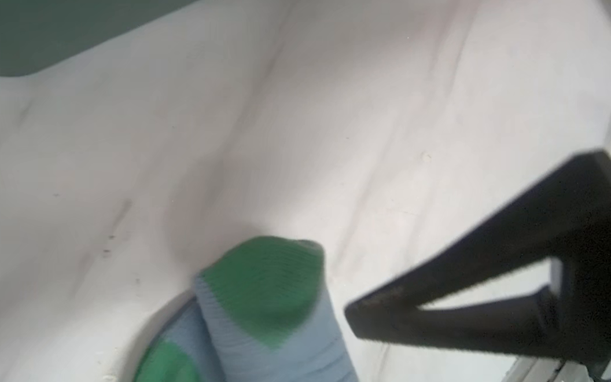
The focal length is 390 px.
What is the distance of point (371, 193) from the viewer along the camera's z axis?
0.822 ft

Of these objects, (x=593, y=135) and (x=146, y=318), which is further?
(x=593, y=135)

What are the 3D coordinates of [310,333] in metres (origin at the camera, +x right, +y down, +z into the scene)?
(0.001, 0.056, 0.164)

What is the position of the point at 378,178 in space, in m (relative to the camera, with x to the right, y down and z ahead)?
(0.044, -0.007, 0.256)

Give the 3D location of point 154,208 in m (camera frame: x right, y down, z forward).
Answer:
(-0.069, 0.007, 0.170)

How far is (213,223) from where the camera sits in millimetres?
186

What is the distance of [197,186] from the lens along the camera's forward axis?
0.598ft

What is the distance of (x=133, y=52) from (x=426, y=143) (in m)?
0.199

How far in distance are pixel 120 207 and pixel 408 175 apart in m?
0.186

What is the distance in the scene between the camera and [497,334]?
0.133 m

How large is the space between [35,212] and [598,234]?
18.1 cm

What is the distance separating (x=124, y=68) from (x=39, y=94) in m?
0.037

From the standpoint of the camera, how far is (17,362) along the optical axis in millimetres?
133

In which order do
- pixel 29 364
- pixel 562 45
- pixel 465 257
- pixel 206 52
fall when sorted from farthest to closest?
pixel 562 45 → pixel 206 52 → pixel 29 364 → pixel 465 257

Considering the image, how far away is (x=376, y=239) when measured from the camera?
0.822ft

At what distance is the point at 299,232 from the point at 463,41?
205 mm

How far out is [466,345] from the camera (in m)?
0.134

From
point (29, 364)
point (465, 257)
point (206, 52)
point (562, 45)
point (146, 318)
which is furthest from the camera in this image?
point (562, 45)

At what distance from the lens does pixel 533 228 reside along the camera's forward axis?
4.24 inches

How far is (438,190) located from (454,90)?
7.4cm

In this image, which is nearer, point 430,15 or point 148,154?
point 148,154

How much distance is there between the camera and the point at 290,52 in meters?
0.222

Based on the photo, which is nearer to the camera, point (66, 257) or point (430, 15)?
point (66, 257)
